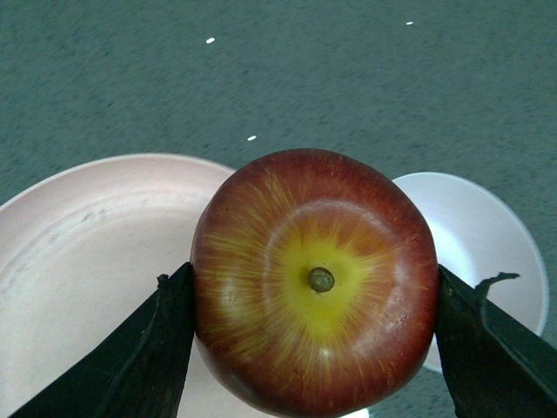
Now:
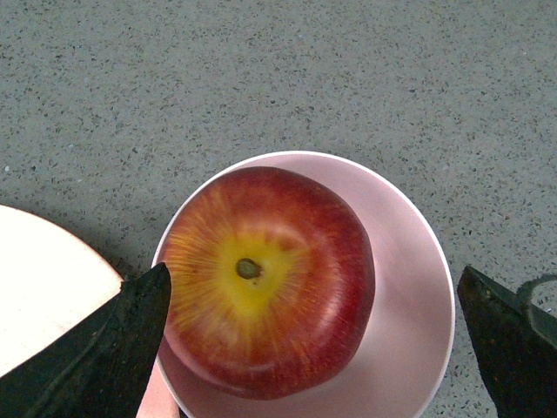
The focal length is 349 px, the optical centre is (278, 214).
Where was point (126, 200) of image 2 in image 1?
hidden
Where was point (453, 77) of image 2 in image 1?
[531, 142]
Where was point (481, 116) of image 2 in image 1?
[550, 175]
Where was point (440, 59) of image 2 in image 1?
[522, 127]
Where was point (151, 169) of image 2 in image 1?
hidden
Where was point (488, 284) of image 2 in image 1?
on the gripper
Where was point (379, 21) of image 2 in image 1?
[478, 90]
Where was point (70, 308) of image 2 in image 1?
hidden
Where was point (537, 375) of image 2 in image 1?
on the gripper
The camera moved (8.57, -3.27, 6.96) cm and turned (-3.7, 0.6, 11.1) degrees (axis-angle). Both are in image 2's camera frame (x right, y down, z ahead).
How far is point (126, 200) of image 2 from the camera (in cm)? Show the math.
In image 1: hidden, so can't triangulate
Depth by eye ≈ 18.7 cm
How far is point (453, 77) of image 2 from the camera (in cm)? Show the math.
In image 1: (531, 142)
Lens distortion: small
Corrected for the turn = (531, 142) rotated by (3.7, -0.6, -11.1) degrees = (510, 71)
Shift in x = 510 - 453 = 57 px
Pixels from centre = 510 - 278 = 232 px
Depth = (focal length * move right - pixels from centre * move ahead) / shift = (349 * 8.57 - 232 * 6.96) / 57 = (2990.93 - 1614.72) / 57 = 1376.21 / 57 = 24.1 cm
